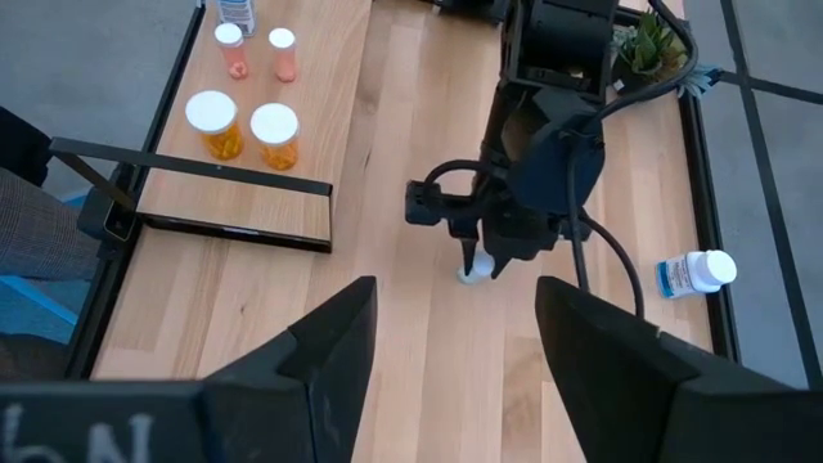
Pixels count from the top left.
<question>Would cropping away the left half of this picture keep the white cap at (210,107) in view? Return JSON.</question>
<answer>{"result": "no"}</answer>
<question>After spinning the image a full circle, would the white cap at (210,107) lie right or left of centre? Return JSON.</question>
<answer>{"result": "left"}</answer>
